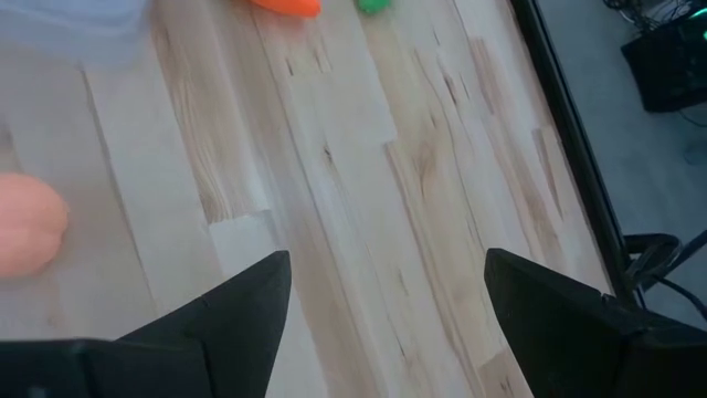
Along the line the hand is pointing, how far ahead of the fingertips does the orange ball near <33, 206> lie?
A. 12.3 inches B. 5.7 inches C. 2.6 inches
C
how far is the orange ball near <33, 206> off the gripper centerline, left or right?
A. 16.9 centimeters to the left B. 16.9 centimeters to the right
A
